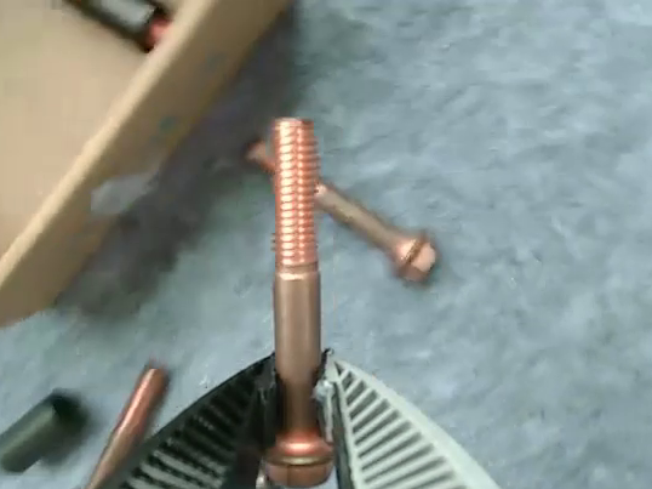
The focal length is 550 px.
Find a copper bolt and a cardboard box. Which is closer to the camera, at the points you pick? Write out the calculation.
Copper bolt: pixel (298, 461), depth ≈ 12.0 cm
Cardboard box: pixel (49, 112), depth ≈ 20.0 cm
Depths: 12.0 < 20.0
Closer to the camera: copper bolt
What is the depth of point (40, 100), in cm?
19.9
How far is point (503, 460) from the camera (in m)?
0.208
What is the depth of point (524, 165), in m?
0.189
